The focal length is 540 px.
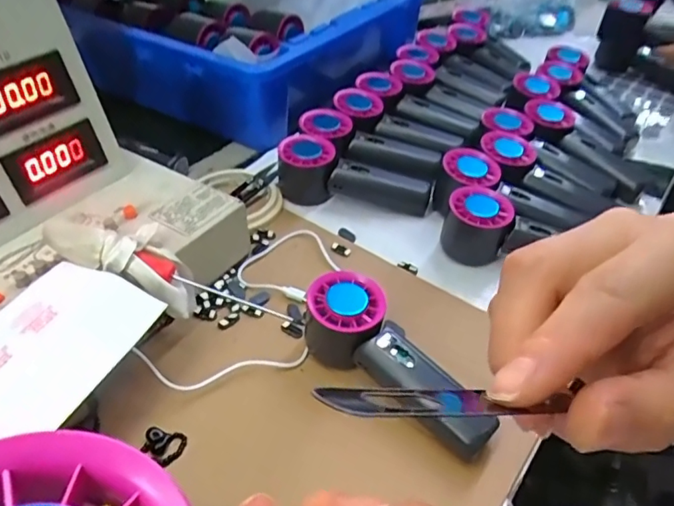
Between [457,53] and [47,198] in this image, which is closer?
[47,198]

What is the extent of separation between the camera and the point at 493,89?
69.8cm

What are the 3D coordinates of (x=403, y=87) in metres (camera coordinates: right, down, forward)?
(0.080, -0.198, 0.643)

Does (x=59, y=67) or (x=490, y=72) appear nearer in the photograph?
(x=59, y=67)

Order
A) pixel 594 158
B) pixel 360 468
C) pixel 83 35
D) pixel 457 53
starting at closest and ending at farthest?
pixel 360 468 < pixel 594 158 < pixel 83 35 < pixel 457 53

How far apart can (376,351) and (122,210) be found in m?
0.233

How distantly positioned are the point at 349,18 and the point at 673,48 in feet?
1.508

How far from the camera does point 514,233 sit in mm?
481

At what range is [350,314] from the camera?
37.9 cm

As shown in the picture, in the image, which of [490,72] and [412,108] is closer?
[412,108]

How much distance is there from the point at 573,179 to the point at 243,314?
36.8 centimetres

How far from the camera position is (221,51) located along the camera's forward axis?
0.565 metres

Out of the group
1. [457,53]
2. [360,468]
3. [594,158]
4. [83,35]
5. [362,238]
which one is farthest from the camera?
[457,53]

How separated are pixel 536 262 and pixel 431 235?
355mm

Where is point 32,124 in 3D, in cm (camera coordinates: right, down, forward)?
(-23.5, -9.9, 41.4)

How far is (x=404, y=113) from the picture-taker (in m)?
0.620

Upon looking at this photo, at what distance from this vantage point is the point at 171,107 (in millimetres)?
688

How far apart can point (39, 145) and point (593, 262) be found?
41.8 centimetres

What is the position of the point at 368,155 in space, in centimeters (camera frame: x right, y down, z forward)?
(3.4, -10.6, 58.2)

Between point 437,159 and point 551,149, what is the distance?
0.123m

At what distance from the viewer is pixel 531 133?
578 millimetres

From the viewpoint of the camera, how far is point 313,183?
0.549m

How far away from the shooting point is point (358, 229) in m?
0.519
